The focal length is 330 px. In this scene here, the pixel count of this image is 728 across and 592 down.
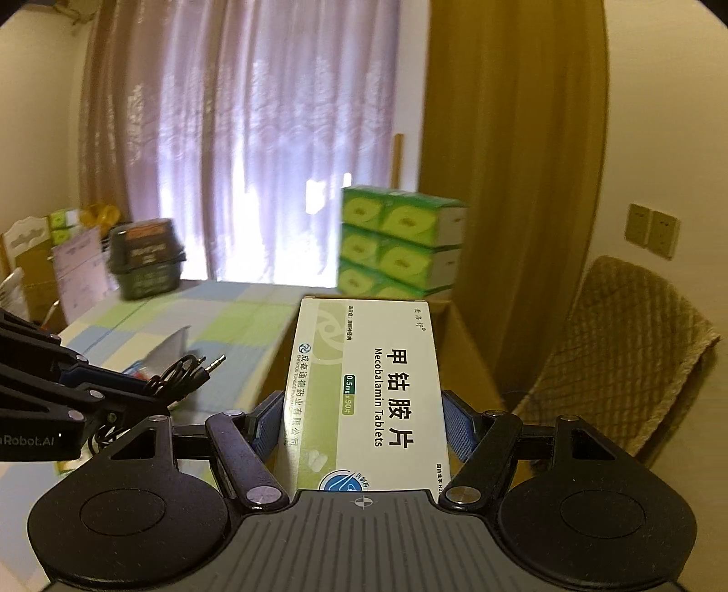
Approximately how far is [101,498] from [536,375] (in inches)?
43.76

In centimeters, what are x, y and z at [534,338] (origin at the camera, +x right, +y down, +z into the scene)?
(50.4, 6.8, 90.9)

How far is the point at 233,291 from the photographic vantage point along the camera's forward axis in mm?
776

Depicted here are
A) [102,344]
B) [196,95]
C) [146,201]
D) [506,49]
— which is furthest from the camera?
[146,201]

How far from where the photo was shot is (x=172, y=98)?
1.247 m

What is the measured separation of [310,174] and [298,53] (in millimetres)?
627

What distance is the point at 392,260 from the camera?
66.3cm

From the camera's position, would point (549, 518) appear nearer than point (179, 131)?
Yes

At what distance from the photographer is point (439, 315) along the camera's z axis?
48.4cm

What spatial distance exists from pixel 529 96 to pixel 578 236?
389 millimetres

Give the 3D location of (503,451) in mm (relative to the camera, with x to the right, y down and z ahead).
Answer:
(34, 33, 72)

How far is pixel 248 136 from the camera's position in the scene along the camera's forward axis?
140.2 centimetres

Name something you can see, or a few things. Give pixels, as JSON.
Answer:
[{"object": "cable", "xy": [191, 369]}]

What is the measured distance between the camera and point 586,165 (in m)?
0.683

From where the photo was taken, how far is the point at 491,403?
295 mm

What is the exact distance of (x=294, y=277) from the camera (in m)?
1.746

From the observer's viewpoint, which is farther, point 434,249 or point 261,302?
point 261,302

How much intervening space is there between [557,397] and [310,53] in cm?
167.7
